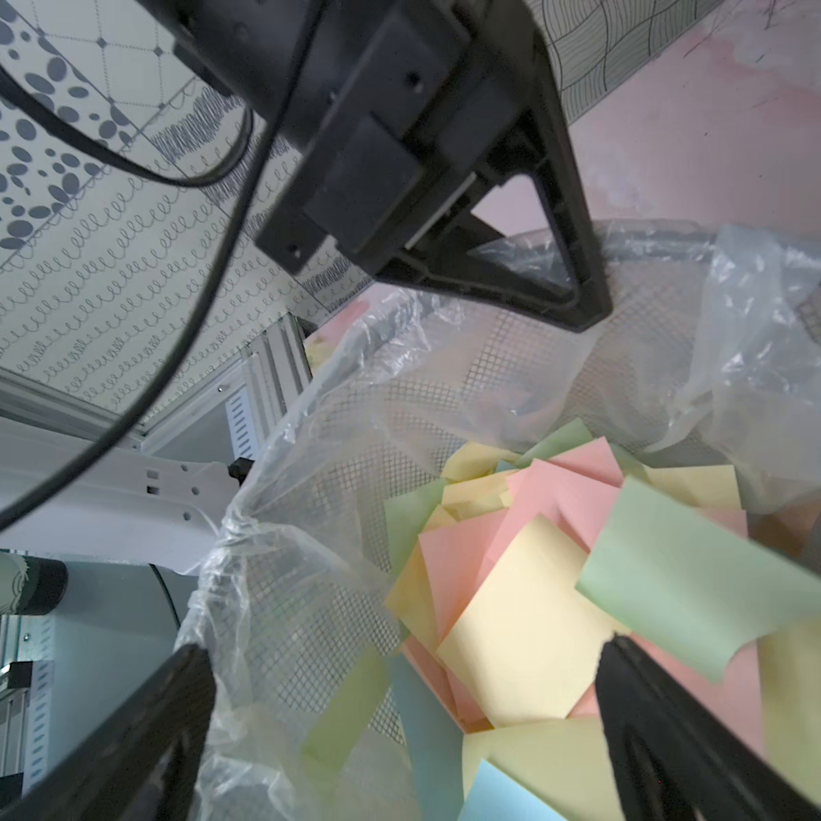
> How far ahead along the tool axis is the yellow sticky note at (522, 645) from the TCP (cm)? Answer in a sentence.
The forward distance from the fingertips along the approach axis to the yellow sticky note at (522, 645) is 7.7 centimetres.
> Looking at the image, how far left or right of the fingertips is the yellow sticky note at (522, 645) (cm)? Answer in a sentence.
To be in line with the yellow sticky note at (522, 645), the fingertips should slide 5.4 centimetres to the right.
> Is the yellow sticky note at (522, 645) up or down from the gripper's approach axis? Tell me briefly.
The gripper should go down.
